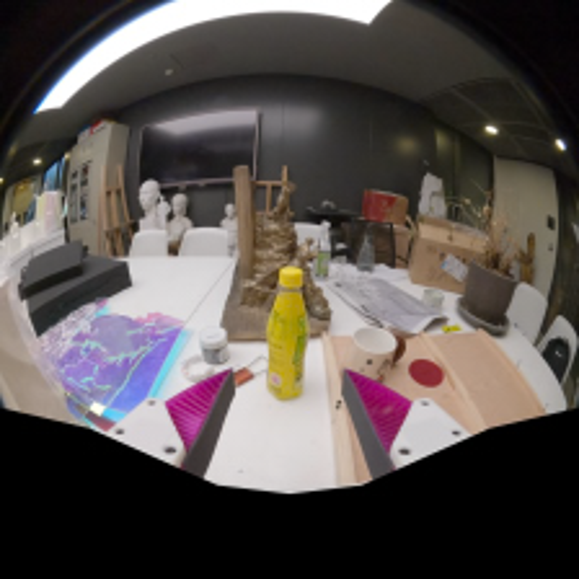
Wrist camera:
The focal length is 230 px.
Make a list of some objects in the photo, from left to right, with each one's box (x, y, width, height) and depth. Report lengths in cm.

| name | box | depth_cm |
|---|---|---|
| small white jar | [199, 326, 31, 38] | 40.5 |
| wooden board | [220, 269, 111, 72] | 52.1 |
| yellow bottle | [266, 266, 44, 135] | 30.4 |
| newspaper | [328, 277, 119, 56] | 71.8 |
| white mug | [346, 328, 60, 55] | 34.2 |
| cardboard box | [362, 189, 46, 36] | 198.8 |
| red disc | [408, 359, 37, 29] | 40.3 |
| cardboard box | [408, 220, 78, 75] | 83.0 |

